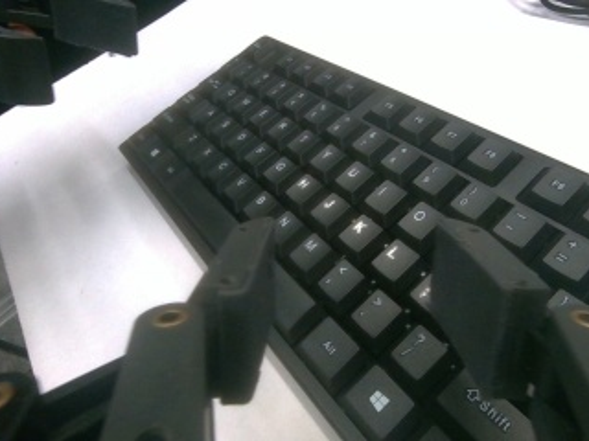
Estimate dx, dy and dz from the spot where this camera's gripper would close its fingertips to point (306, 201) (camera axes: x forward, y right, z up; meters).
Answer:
(0.067, -0.010, 0.017)

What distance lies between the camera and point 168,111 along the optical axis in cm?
26.5

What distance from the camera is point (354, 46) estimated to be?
26.6cm

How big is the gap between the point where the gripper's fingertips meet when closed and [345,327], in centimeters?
4.3

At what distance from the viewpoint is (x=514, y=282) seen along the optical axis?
68mm

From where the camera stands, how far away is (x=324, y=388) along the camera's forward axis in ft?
0.433

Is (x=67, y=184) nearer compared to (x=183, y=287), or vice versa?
(x=183, y=287)

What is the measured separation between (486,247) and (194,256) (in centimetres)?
15.3

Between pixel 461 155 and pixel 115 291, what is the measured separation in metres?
0.181

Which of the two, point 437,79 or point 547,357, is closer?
point 547,357

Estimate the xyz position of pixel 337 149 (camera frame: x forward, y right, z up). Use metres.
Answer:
(0.190, 0.021, 0.034)

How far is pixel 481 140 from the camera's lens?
0.168 m

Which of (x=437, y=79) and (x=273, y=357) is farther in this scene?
(x=437, y=79)

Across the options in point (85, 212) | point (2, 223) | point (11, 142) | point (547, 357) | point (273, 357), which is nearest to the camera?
point (547, 357)

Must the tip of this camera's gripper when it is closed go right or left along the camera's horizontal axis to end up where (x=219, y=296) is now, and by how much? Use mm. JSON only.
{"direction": "left", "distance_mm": 29}

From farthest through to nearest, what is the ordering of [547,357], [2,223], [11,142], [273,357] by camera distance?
[11,142], [2,223], [273,357], [547,357]

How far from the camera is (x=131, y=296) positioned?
204mm

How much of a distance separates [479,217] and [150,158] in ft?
0.608

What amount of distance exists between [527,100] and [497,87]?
1.8 cm

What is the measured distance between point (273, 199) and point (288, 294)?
5.1cm

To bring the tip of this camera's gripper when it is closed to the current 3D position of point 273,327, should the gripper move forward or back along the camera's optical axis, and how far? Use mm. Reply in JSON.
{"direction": "forward", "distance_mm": 41}

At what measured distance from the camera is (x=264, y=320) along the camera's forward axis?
8.7cm

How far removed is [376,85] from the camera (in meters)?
0.212

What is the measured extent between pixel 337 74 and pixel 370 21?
83 mm

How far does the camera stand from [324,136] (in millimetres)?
202

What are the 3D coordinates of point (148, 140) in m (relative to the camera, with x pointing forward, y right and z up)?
(0.254, -0.091, 0.050)

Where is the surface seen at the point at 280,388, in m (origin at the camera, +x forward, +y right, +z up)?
(0.150, -0.005, -0.063)
